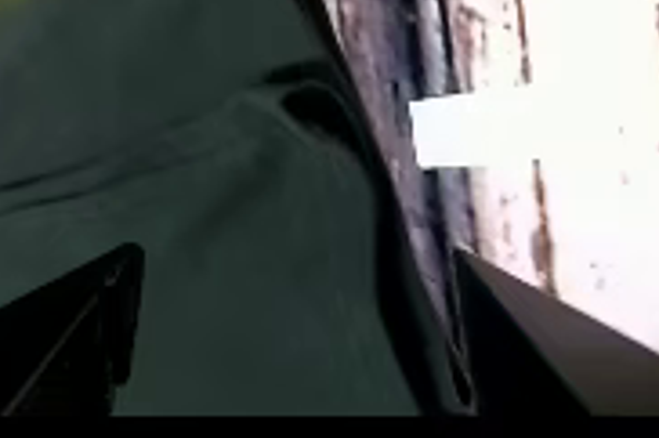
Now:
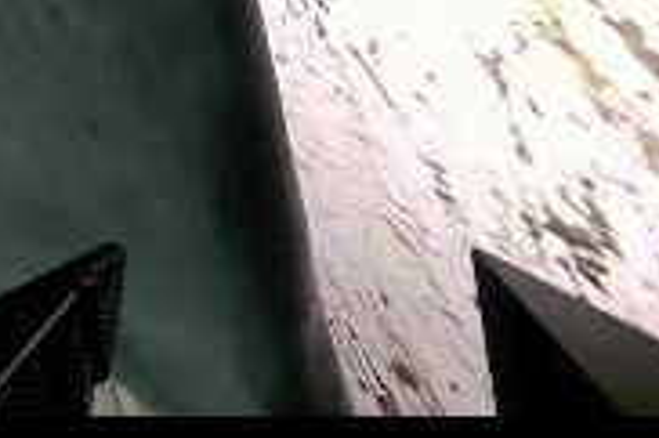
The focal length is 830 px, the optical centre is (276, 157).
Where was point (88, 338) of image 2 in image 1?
on the gripper
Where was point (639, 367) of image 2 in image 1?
on the gripper
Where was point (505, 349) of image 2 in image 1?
on the gripper
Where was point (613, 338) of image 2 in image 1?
on the gripper
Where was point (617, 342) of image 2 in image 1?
on the gripper
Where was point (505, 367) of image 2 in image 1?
on the gripper
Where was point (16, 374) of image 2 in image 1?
on the gripper
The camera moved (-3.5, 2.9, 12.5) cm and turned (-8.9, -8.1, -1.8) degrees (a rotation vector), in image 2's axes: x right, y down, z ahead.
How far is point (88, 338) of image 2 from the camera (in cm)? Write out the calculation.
Match in image 1: it moves with the camera, so can't triangulate
Depth by eye ≈ 14.8 cm
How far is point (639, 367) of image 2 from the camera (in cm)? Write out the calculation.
Match in image 1: it moves with the camera, so can't triangulate
Depth by eye ≈ 11.2 cm
